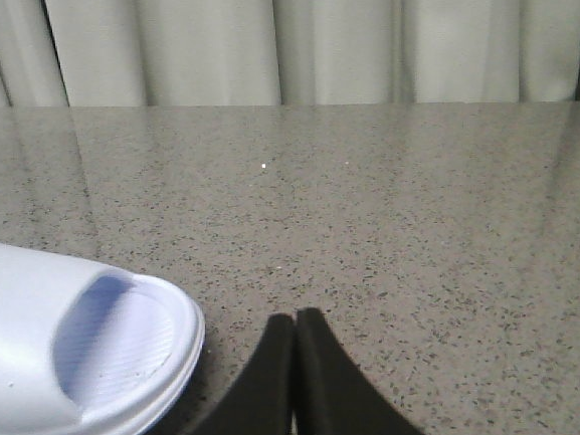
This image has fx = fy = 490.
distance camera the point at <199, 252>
0.299m

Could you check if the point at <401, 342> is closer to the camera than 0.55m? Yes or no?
yes

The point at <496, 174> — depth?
0.394m

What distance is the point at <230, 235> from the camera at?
0.316m

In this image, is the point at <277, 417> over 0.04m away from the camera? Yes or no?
yes

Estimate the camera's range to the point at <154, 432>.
0.187m

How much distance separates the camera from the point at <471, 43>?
0.567m

